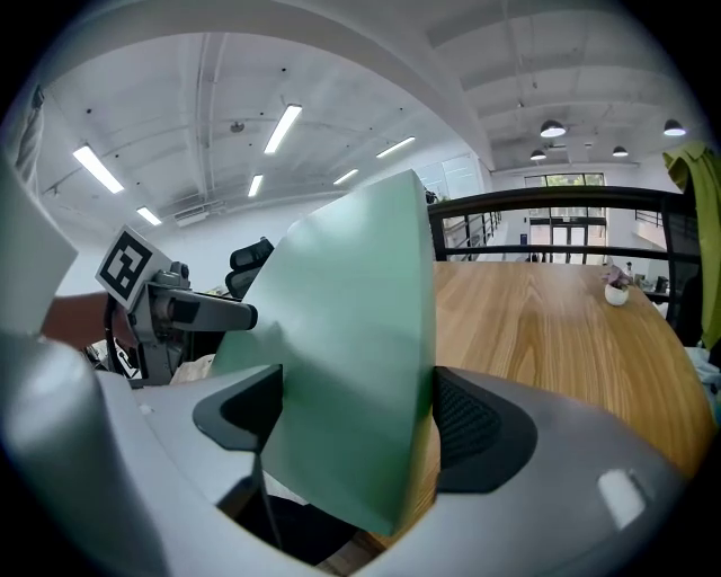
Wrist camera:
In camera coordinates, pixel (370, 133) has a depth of 374 centimeters.
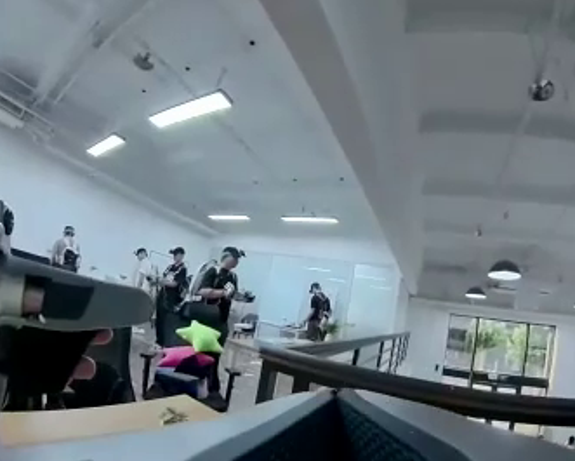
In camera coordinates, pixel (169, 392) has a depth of 147 centimeters.
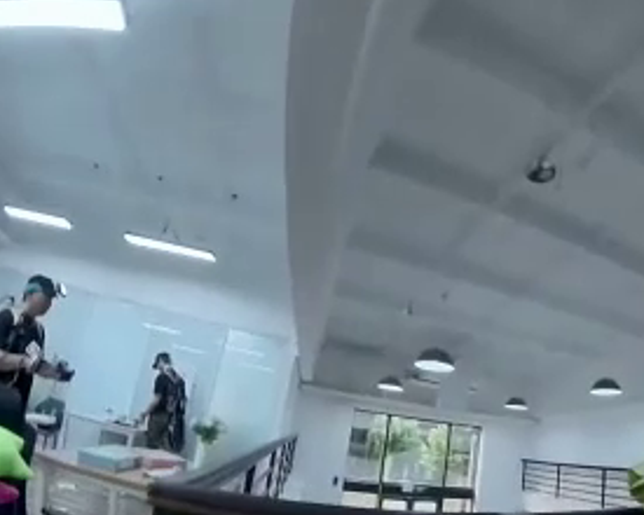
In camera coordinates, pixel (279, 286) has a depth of 578 centimeters.
